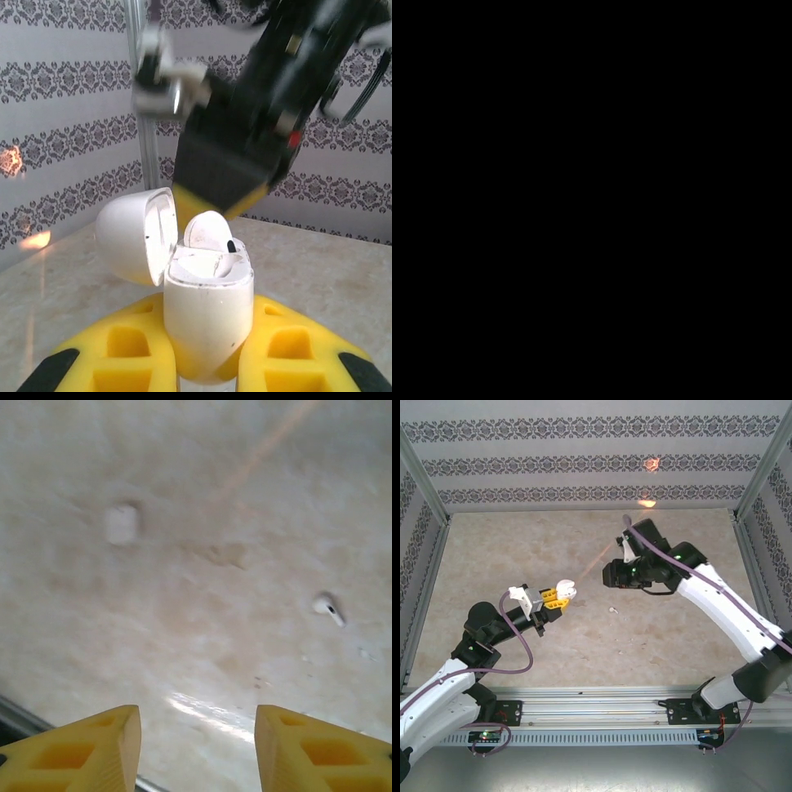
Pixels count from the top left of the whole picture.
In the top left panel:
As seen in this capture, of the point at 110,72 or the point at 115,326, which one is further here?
the point at 110,72

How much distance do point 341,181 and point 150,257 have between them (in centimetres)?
72.8

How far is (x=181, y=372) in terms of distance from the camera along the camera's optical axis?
69 mm

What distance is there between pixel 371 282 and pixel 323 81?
458 mm

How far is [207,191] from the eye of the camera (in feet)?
0.614

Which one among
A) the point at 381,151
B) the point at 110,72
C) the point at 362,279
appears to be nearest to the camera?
the point at 362,279

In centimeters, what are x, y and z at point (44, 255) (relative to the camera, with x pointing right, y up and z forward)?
(-31.4, -12.3, 67.0)

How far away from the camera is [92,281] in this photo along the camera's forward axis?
1.905ft

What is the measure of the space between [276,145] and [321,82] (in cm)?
5.3

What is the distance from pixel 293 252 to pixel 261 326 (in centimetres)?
59.8

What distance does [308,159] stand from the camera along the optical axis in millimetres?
735

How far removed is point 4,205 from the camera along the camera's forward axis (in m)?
0.627

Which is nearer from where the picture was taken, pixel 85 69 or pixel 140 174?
pixel 85 69

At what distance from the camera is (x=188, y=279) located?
0.066m

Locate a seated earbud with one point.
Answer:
(209, 230)

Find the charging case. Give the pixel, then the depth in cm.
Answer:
(207, 319), 6.4 cm

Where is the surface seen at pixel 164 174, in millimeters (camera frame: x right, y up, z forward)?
(-94, 65, 973)

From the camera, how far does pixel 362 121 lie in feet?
2.136

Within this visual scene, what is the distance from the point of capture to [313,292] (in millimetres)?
519
